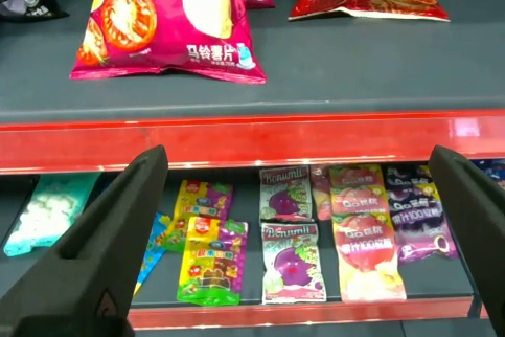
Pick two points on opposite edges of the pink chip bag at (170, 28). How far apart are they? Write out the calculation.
Real size: about 14.4 cm
Endpoints: (86, 26), (250, 30)
Size in the image = sqrt((250 - 86)^2 + (30 - 26)^2) = 164 px
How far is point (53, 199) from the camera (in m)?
0.628
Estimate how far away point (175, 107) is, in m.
0.266
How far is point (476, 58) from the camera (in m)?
0.320
